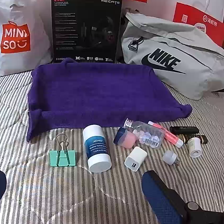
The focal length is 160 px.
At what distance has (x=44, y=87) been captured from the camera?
0.375 metres

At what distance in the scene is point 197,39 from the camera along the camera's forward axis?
41.6 centimetres

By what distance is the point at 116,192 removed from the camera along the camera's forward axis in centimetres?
22.6

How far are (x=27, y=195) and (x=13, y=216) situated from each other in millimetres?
40

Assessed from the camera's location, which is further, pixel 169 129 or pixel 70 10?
pixel 70 10

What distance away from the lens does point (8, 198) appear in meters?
0.179

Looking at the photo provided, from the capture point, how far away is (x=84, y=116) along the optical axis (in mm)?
297

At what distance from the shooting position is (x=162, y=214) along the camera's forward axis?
7.9 cm

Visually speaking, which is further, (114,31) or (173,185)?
(114,31)

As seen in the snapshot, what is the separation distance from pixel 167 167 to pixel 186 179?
0.046m

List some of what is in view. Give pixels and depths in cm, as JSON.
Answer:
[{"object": "white tube", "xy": [96, 149], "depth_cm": 24.2}, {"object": "bed", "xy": [50, 218], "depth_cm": 17.6}, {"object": "binder clip", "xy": [62, 153], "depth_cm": 24.5}, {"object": "purple towel tray", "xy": [98, 92], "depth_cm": 40.2}]

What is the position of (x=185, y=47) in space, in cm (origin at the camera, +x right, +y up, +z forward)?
(23.3, 19.5, 43.2)

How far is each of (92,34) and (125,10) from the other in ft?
0.516

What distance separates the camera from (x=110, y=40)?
1.622ft

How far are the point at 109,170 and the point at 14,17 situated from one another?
0.403 metres

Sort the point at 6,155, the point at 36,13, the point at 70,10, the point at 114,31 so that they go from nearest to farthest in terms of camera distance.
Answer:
the point at 6,155 < the point at 36,13 < the point at 70,10 < the point at 114,31

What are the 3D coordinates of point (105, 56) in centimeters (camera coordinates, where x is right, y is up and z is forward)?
(-1.4, 18.9, 53.1)

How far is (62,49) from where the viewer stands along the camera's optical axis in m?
0.484
